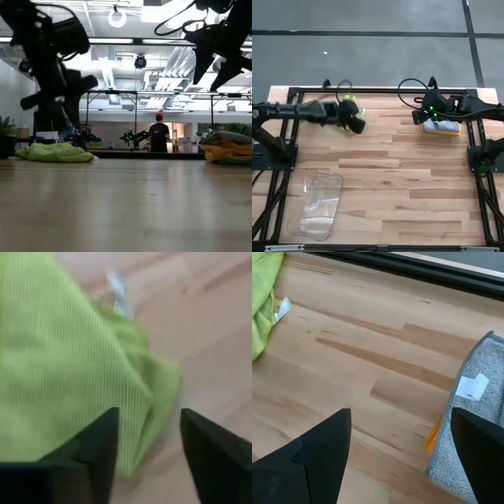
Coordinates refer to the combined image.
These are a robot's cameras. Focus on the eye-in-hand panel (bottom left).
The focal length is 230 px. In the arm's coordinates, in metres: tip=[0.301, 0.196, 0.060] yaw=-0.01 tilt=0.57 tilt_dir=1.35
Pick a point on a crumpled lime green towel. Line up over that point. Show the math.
Crumpled lime green towel: pixel (12, 357)
Where the gripper would land: (139, 422)
Error right in the image ≈ -0.082 m
Error up in the image ≈ 0.040 m
Image right, in the arm's axes = (cos(yaw), sin(yaw)) = (cos(-0.01), sin(-0.01)) = (1.000, -0.010)
Image up, in the arm's axes = (-sin(yaw), cos(yaw)) = (0.010, 1.000)
Move = error right * image right + error up * image up = -0.082 * (1.000, -0.010) + 0.040 * (0.010, 1.000) = (-0.082, 0.041) m
Goal = tip + move = (0.301, 0.196) + (-0.082, 0.041) = (0.219, 0.237) m
Distance to move = sqrt((-0.082)^2 + 0.041^2) = 0.092 m
Lined up to begin with (within 0.02 m)? 0.092 >= 0.02, so no
